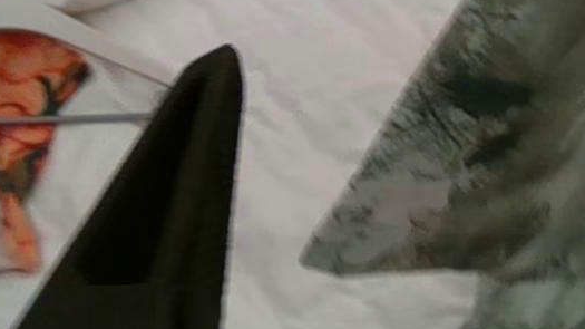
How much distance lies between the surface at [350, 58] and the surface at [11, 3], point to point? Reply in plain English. The distance of the surface at [350, 58] from the surface at [11, 3] is about 14.2 inches.
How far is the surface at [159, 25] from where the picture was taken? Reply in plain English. The range from the camera to the surface at [159, 25] is 33.3 inches.
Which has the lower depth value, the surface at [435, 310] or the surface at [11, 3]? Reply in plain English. Weighing the surface at [435, 310] against the surface at [11, 3] for camera distance, the nearer is the surface at [435, 310].
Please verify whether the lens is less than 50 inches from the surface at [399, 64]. yes
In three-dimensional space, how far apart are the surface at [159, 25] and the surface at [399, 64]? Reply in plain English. distance from the surface at [159, 25] to the surface at [399, 64] is roughly 11.1 inches
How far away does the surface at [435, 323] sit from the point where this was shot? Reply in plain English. The surface at [435, 323] appears at a camera distance of 24.2 inches.
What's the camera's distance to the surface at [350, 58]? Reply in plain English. Looking through the camera, the surface at [350, 58] is about 31.2 inches away.
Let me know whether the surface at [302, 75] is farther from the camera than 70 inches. no
